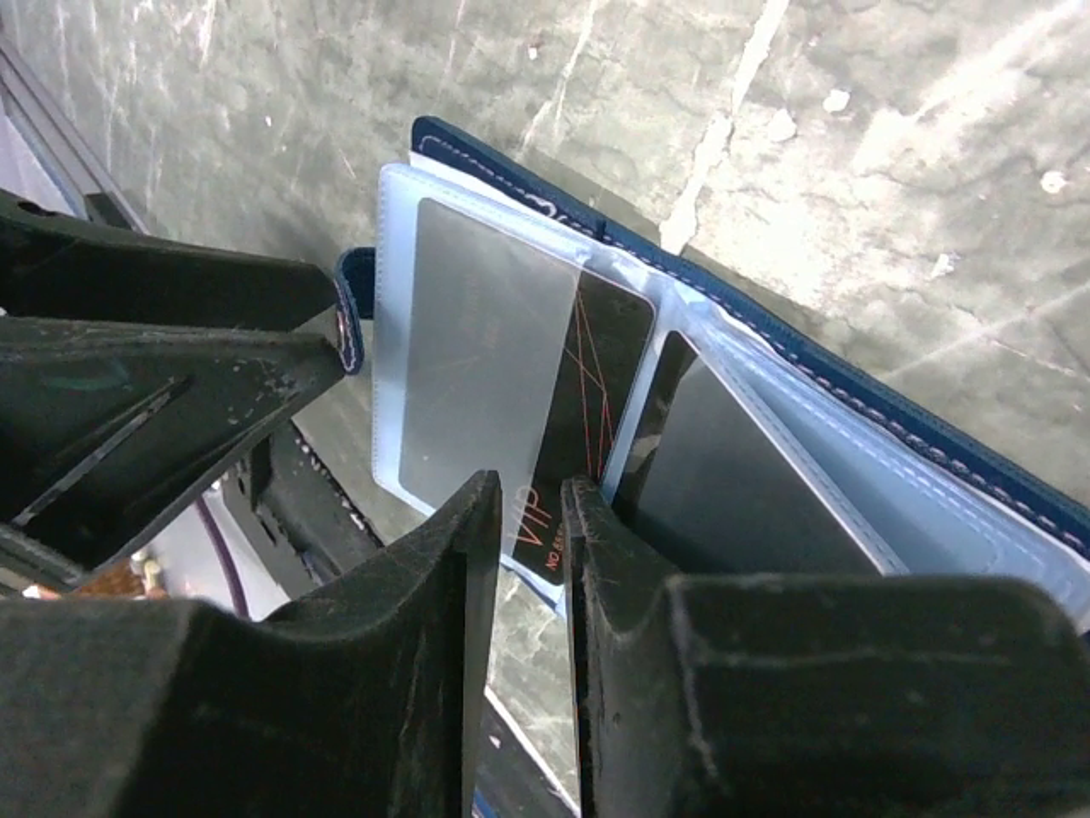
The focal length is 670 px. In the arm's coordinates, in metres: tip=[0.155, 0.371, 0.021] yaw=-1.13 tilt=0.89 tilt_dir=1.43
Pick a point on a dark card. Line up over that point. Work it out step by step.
Dark card: at (596, 389)
Spot straight below the gripper: (552, 475)
Offset right in the image: about 0.012 m
Offset up in the image: about 0.025 m
Image right, in the arm's axes = (cos(yaw), sin(yaw)) = (cos(-1.13), sin(-1.13)) = (0.427, -0.904)
Image up, in the arm's axes = (-sin(yaw), cos(yaw)) = (0.904, 0.427)
Move = offset right * image right + offset up * image up = 0.012 * (0.427, -0.904) + 0.025 * (0.904, 0.427) = (0.028, 0.000) m
Target = tip + move = (0.155, 0.371) + (0.028, 0.000) = (0.183, 0.371) m
Distance to move = sqrt(0.028^2 + 0.000^2) = 0.028 m
Lined up before moving (within 0.02 m)? 0.028 >= 0.02, so no
